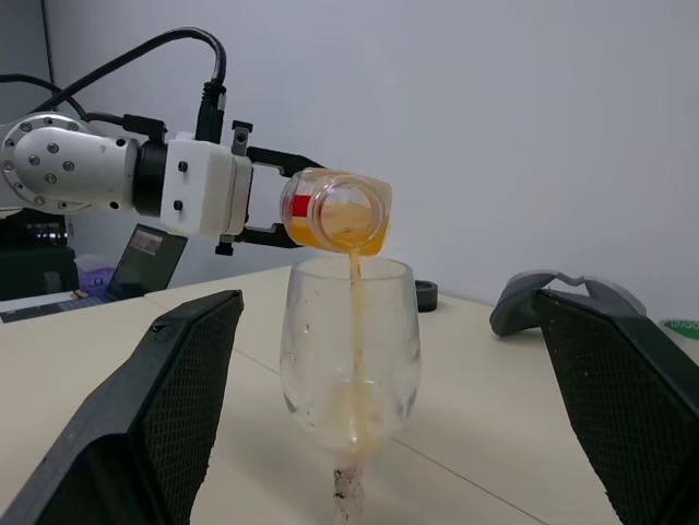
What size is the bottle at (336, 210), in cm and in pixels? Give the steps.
True size ≈ 6.0 cm
Edge pixels: (280, 201), (388, 219)
Apparent size = √((388 − 280)² + (219 − 201)²) = 109 px
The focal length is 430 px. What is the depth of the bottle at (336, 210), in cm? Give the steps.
Distance = focal length × true size / apparent size = 430 × 6.0 / 109 = 23.7 cm
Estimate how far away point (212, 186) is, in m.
0.205
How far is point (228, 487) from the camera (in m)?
0.282
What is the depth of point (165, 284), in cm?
88.8
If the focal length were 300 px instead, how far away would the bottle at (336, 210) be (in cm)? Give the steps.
Distance = focal length × true size / apparent size = 300 × 6.0 / 109 = 16.5 cm
